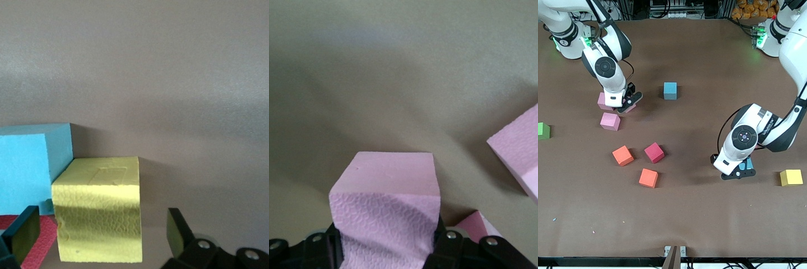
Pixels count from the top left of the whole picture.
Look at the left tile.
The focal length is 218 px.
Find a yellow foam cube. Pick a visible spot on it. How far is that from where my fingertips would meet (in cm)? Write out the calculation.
Where the fingertips would meet: at (103, 219), depth ≈ 16.4 cm
Yellow foam cube: at (99, 210), depth ≈ 14.4 cm
Ahead = object depth - fingertip depth = 14.4 - 16.4 = -2.0 cm
Right of the fingertips ≈ -0.1 cm
Down from the fingertips ≈ -1.3 cm
Straight-line distance = sqrt(ahead^2 + right^2 + down^2) = sqrt((-2.0)^2 + (-0.1)^2 + (-1.3)^2) = 2.4 cm
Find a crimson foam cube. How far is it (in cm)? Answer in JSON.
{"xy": [43, 242], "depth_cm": 19.3}
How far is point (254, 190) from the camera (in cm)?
19.7
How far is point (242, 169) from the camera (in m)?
0.19
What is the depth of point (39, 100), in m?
0.20
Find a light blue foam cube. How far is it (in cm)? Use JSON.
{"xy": [15, 165], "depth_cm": 14.8}
